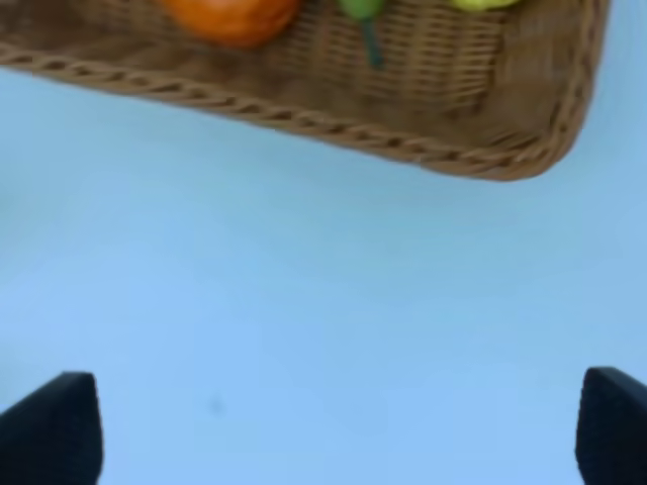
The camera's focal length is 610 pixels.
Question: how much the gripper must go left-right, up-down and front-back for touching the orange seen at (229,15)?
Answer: Looks like 4.7 cm left, 6.5 cm up and 21.1 cm forward.

